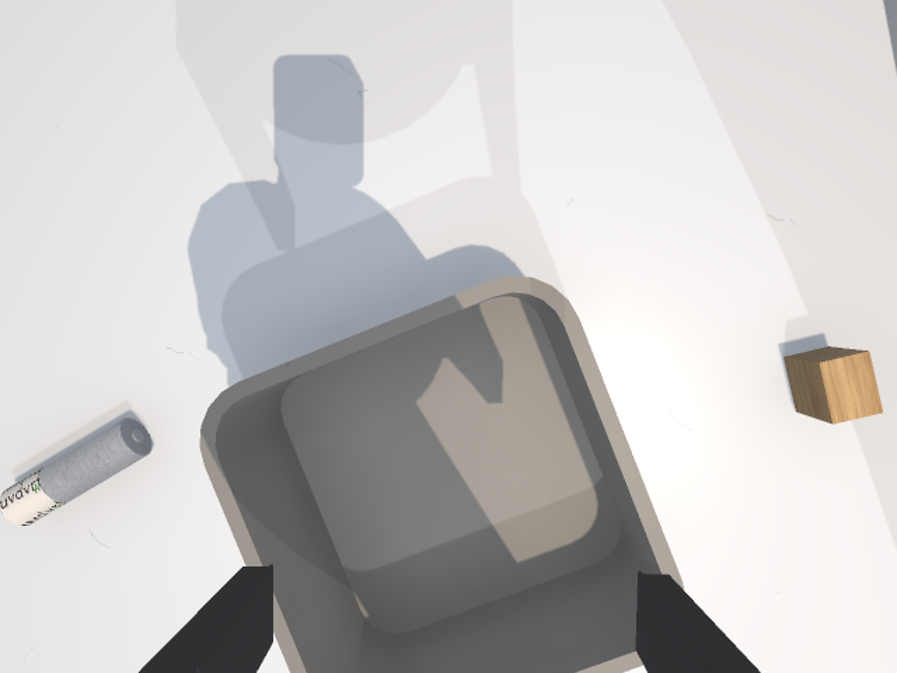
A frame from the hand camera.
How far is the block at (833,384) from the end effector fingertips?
The block at (833,384) lies roughly 20.4 cm from the fingertips.
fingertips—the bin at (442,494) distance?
The gap from the gripper tips to the bin at (442,494) is around 15.7 cm.
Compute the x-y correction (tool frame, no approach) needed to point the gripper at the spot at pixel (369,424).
The lateral and vertical move bringing the gripper in line with the spot at pixel (369,424) is 4.2 cm to the left and 1.0 cm up.
